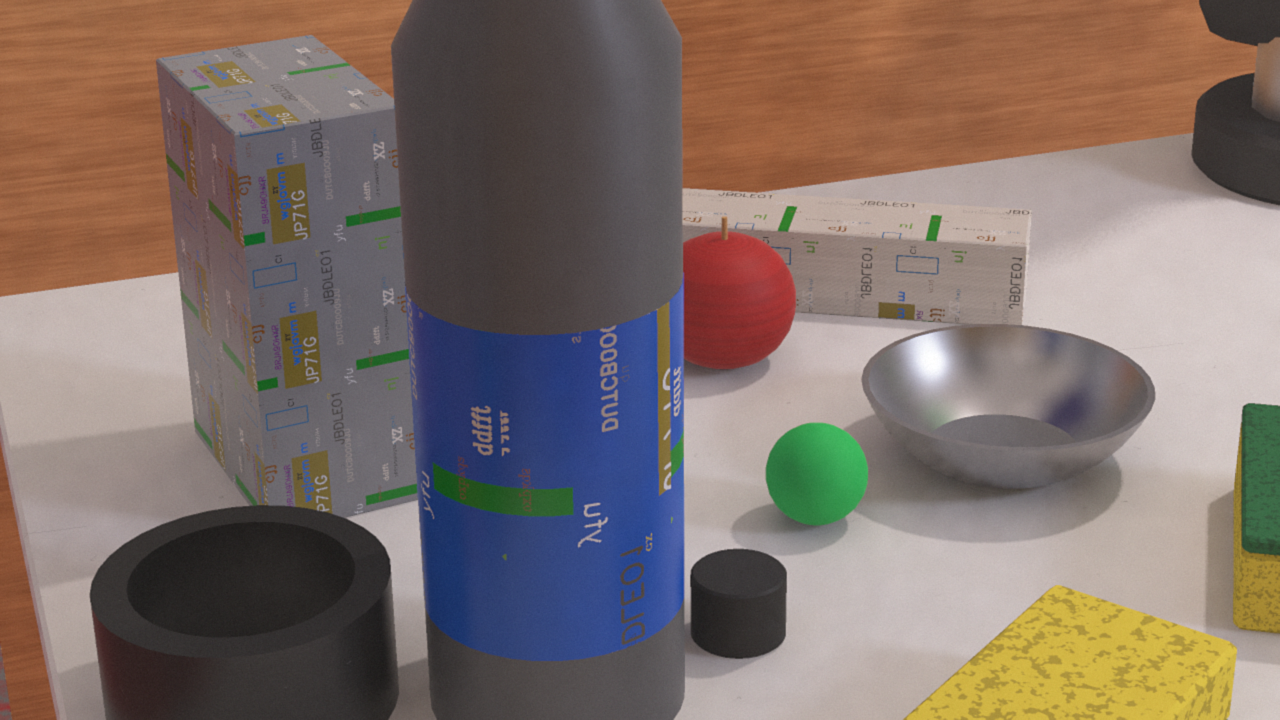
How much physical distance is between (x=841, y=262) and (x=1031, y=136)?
0.50 meters

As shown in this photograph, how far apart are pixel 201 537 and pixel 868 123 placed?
30.28 inches

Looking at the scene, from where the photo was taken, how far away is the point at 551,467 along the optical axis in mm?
711

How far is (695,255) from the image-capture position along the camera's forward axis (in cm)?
100.5

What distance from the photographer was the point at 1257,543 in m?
0.81

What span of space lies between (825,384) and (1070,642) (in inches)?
10.90

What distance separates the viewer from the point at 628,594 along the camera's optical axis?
74.0cm

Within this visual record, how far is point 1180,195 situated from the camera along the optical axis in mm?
1215

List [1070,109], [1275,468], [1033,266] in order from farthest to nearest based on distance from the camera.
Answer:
[1070,109] → [1033,266] → [1275,468]

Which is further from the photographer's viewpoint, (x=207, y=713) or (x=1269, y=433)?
(x=1269, y=433)

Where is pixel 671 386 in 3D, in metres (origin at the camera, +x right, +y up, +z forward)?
(0.010, -0.008, 0.728)

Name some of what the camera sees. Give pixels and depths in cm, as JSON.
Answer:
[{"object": "ball", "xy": [816, 473], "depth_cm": 87.7}, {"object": "cylinder", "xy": [738, 603], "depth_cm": 80.4}]

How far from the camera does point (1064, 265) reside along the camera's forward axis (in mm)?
1132

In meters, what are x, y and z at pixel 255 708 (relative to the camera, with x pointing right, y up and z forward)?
(-0.123, -0.112, 0.740)

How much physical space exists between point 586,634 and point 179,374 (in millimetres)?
357

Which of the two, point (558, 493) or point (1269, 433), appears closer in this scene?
point (558, 493)

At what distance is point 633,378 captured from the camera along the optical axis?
71.0 cm

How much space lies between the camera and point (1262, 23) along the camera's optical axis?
1194 millimetres
